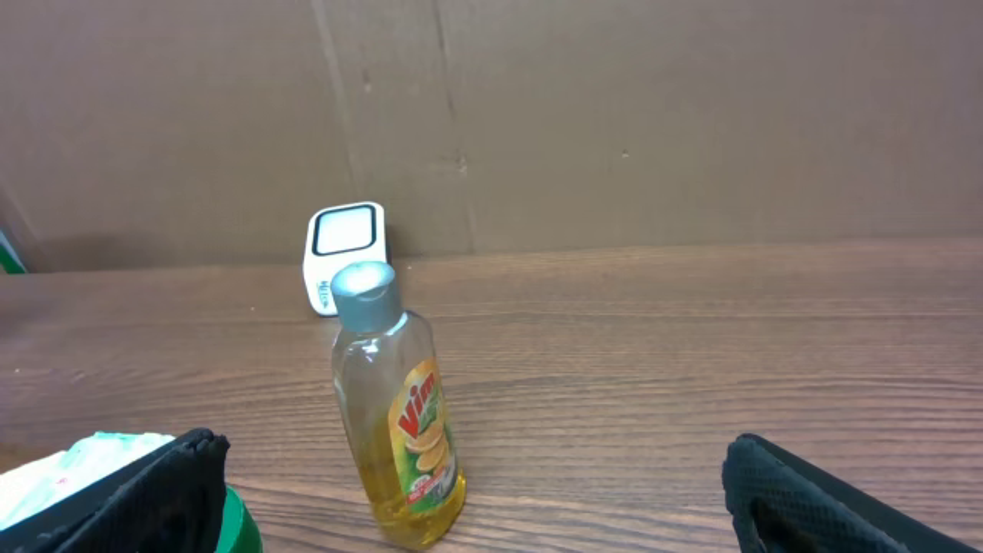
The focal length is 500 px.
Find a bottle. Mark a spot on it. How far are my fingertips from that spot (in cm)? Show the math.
Where the fingertips would meet: pixel (486, 457), depth ≈ 9.5 cm
Bottle: pixel (384, 360), depth ≈ 24.0 cm
Ahead = object depth - fingertip depth = 24.0 - 9.5 = 14.5 cm
Right of the fingertips ≈ -4.9 cm
Down from the fingertips ≈ 0.7 cm
Distance = √(ahead² + right² + down²) = √(14.5² + (-4.9)² + 0.7²) = 15.3 cm
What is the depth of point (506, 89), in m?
0.561
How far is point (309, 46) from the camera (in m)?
0.585
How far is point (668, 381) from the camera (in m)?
0.382
